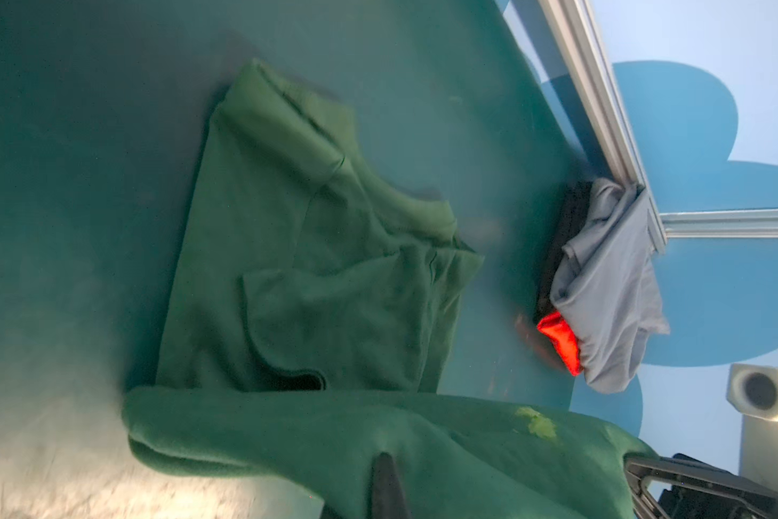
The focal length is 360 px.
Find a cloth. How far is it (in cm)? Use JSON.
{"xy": [606, 297], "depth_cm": 52.9}
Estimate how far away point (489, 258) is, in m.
0.446
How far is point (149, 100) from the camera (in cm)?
19.2
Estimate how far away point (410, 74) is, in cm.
32.5
